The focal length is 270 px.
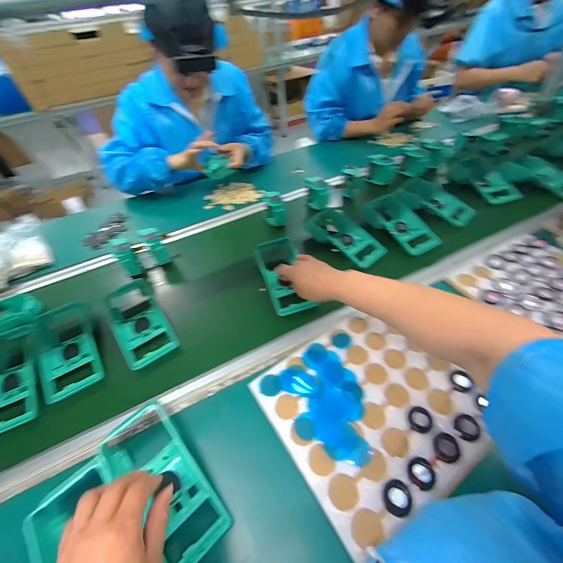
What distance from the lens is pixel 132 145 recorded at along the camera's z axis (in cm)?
87.4

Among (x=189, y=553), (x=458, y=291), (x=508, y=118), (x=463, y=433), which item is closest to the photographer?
(x=189, y=553)

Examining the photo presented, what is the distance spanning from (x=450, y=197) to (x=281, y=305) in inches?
22.28

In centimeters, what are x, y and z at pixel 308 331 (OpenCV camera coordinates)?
(5.0, 9.1, 50.7)

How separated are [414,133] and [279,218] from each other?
0.826 m

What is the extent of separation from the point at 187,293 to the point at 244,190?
17.30 inches

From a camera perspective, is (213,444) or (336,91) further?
(336,91)

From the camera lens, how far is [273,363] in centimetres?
46.3

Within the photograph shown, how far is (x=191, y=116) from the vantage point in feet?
2.927

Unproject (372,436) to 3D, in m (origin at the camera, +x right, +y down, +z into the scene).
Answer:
(0.121, 0.204, 0.363)

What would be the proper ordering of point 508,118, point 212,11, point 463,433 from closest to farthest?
point 463,433, point 212,11, point 508,118

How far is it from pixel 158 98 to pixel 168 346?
0.802 metres

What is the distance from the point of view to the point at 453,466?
0.337 m

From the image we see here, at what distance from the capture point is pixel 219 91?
850 mm

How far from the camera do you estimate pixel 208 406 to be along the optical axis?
1.374ft

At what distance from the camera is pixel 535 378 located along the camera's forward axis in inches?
9.33

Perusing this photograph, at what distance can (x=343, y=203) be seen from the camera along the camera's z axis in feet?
2.854

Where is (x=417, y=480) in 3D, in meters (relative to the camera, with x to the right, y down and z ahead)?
(0.162, 0.237, 0.328)

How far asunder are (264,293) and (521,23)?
1787 millimetres

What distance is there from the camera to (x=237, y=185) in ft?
3.023

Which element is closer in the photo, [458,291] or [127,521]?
[127,521]

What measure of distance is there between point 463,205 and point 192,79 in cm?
85.7

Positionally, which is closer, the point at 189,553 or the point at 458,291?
the point at 189,553
